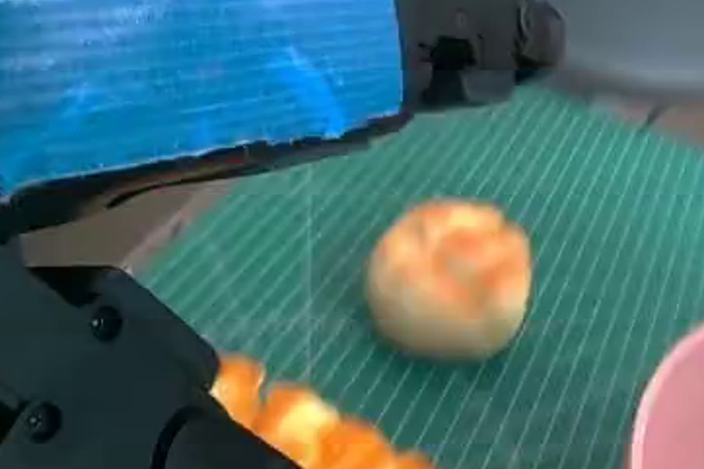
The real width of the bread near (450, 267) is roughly 7.3 cm.
